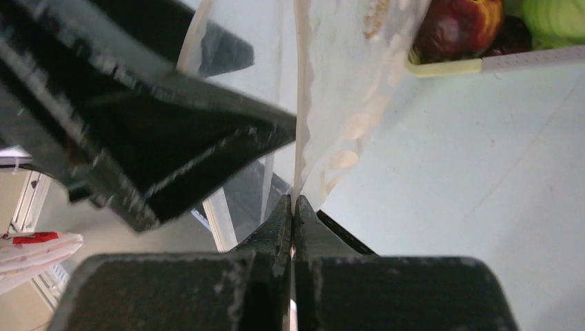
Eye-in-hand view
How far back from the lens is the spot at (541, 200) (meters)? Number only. 0.305
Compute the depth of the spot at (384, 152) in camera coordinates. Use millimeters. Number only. 365
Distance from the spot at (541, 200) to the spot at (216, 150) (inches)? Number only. 13.5
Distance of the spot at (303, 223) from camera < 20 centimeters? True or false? True.
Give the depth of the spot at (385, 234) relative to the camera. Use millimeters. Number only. 370
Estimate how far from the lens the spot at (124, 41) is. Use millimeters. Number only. 88
